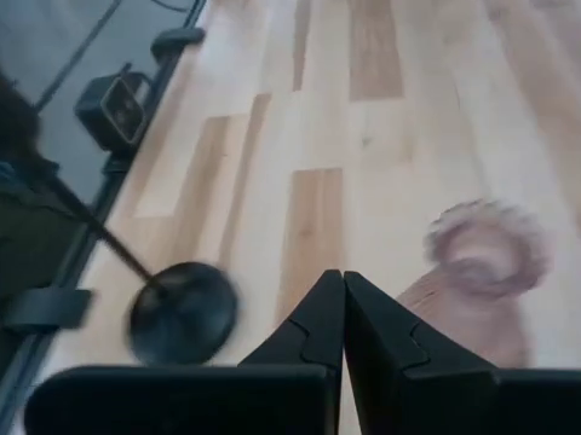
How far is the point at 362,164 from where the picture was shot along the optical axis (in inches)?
11.30

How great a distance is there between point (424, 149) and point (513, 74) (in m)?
0.113

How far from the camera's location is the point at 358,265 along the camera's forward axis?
0.239 metres

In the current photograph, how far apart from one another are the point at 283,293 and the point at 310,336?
6.79 inches

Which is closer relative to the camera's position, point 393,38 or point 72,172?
point 72,172

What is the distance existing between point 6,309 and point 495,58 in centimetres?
42.0

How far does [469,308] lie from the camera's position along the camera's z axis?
210mm

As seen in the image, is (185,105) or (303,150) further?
(185,105)

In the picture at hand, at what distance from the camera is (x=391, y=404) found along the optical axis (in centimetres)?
6.1

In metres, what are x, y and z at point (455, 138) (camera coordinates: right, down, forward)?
(0.121, -0.058, 0.286)

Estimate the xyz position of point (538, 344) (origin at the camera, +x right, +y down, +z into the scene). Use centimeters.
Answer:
(12.4, 6.4, 19.2)

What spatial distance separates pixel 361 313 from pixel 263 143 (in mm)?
260

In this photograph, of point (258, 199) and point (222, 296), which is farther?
point (258, 199)

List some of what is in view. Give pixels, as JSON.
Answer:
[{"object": "pink holder", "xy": [487, 247]}]

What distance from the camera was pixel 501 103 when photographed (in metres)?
0.299

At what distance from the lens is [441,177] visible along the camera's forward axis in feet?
0.875

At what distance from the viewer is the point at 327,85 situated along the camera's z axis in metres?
0.354

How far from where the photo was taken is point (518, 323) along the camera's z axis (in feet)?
0.658
